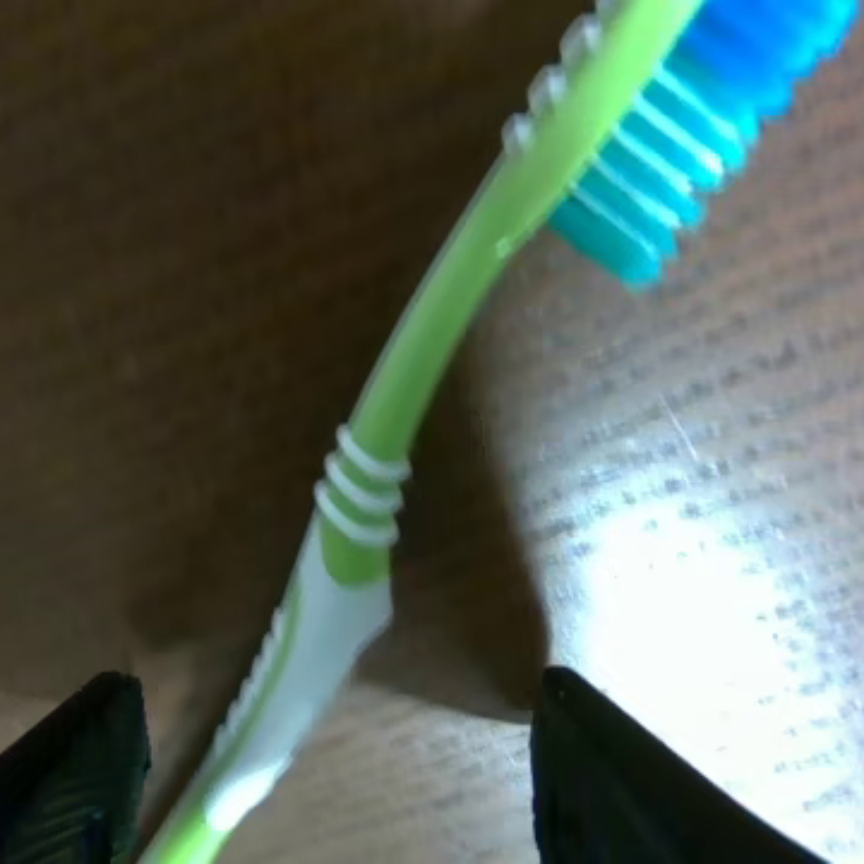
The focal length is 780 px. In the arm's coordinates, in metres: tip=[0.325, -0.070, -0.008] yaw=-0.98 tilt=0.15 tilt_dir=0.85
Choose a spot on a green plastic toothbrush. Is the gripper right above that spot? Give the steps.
Green plastic toothbrush: at (666, 85)
Going straight down, the gripper lands at: (309, 709)
Error right in the image ≈ 0.030 m
Error up in the image ≈ 0.070 m
Image right, in the arm's axes = (cos(yaw), sin(yaw)) = (cos(-0.98), sin(-0.98)) = (0.557, -0.830)
Image up, in the arm's axes = (-sin(yaw), cos(yaw)) = (0.830, 0.557)
Move = error right · image right + error up · image up = 0.030 · (0.557, -0.830) + 0.070 · (0.830, 0.557) = (0.075, 0.014) m
New position = tip + move = (0.325, -0.070) + (0.075, 0.014) = (0.400, -0.056) m
Length of the move = √(0.075² + 0.014²) = 0.076 m
Lined up (within 0.02 m)? 0.076 ≥ 0.02, so no
